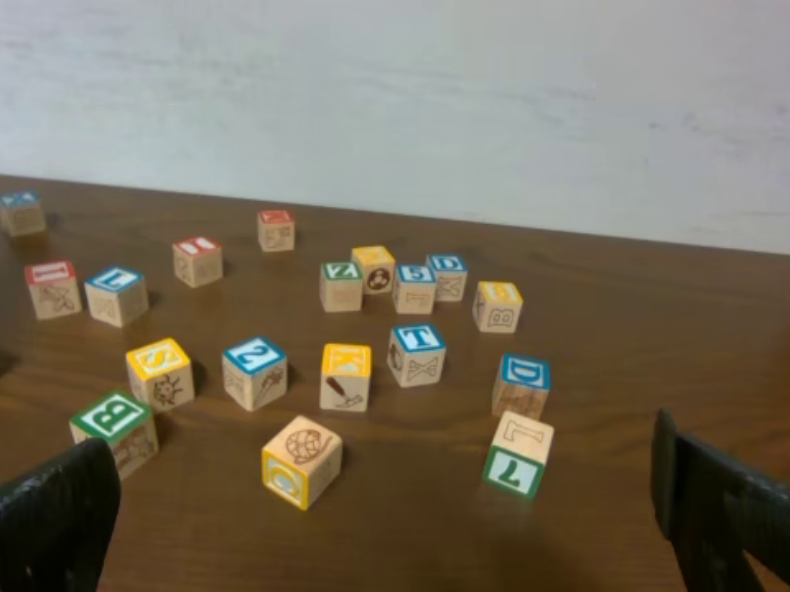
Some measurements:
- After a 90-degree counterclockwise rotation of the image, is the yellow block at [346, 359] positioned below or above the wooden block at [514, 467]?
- Below.
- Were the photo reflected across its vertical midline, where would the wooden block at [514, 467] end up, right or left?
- Left.
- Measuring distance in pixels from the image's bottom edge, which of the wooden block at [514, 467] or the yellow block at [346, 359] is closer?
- The wooden block.
